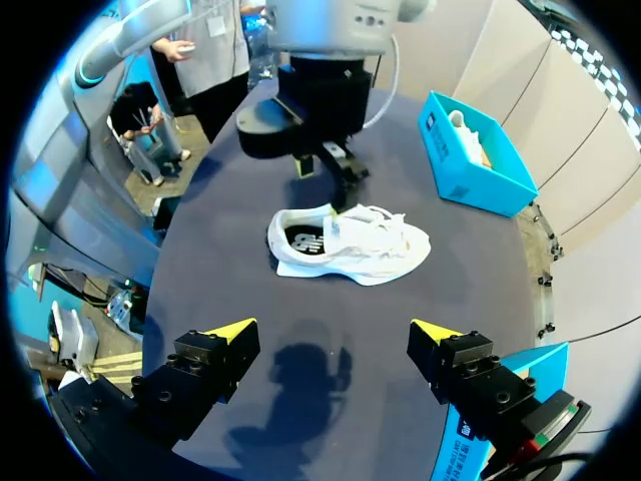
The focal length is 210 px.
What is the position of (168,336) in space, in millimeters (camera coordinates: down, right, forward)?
(176, -326, 290)

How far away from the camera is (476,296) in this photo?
0.385 metres

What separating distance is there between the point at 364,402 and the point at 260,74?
255.5 centimetres

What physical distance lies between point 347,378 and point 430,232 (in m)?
0.342

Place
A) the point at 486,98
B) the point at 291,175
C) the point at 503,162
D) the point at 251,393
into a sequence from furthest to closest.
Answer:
the point at 486,98, the point at 503,162, the point at 291,175, the point at 251,393

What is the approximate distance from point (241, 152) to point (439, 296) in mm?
582

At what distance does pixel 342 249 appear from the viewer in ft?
0.932

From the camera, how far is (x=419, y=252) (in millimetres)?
350

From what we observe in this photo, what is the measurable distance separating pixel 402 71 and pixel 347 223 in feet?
5.819

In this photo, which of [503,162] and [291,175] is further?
[503,162]

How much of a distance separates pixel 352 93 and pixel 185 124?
258.0cm

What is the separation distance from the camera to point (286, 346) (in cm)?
32.1

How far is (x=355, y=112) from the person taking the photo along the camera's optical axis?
16.0cm

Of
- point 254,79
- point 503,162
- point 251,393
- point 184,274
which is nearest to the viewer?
point 251,393

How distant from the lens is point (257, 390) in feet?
0.925

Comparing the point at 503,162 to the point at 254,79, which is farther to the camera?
the point at 254,79

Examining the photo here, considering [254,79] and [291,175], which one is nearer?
[291,175]

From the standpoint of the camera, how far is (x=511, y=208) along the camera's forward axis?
1.494 ft

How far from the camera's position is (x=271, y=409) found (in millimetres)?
270

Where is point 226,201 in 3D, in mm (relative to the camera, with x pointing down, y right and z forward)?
(-99, -240, 419)

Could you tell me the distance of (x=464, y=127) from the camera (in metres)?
0.471

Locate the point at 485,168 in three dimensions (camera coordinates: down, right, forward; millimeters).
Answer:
(-172, 333, 359)

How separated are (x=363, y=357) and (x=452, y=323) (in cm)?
19.4
